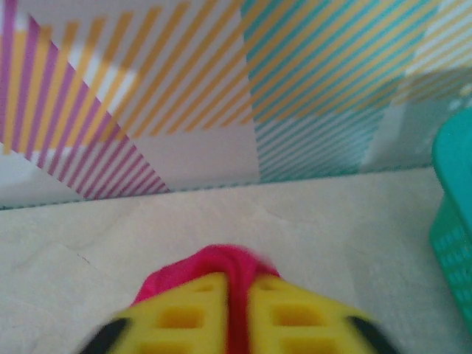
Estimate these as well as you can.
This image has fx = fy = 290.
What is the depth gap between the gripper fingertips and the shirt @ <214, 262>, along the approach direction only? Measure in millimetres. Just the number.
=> 10
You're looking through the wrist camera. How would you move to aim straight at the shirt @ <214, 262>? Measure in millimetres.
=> left by 8 / up by 1
